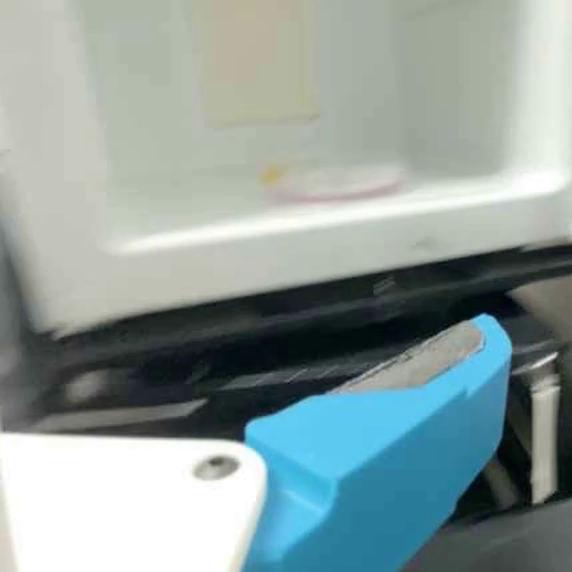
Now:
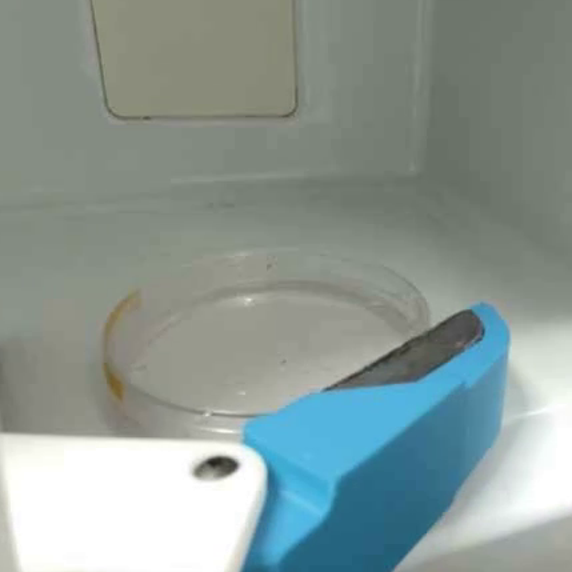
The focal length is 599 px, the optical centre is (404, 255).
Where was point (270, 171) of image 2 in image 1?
[306, 153]
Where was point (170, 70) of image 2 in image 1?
[244, 93]
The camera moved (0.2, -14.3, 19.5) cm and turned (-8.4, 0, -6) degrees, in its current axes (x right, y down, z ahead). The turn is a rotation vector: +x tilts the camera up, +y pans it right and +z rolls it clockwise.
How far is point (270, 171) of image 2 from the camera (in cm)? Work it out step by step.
Same point in image 1: (306, 153)
Lens distortion: small
With the camera's turn undone = (306, 153) rotated by (8.4, 0, 6) degrees = (319, 50)
Disparity in y = 50 - 171 = -121 px
Pixels from centre = 50 - 255 = -205 px
Depth = (focal length * move down - pixels from centre * move ahead) / disparity = (599 * (-14.3) - (-205) * 19.5) / (-121) = (-8565.7 - (-3997.5)) / (-121) = -4568.2 / (-121) = 37.8 cm
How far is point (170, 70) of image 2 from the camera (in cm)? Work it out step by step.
Same point in image 1: (244, 93)
Lens distortion: small
With the camera's turn undone = (244, 93) rotated by (8.4, 0, 6) degrees = (259, -23)
Disparity in y = -23 - 70 = -93 px
Pixels from centre = -23 - 255 = -278 px
Depth = (focal length * move down - pixels from centre * move ahead) / disparity = (599 * (-14.3) - (-278) * 19.5) / (-93) = (-8565.7 - (-5421)) / (-93) = -3144.7 / (-93) = 33.8 cm
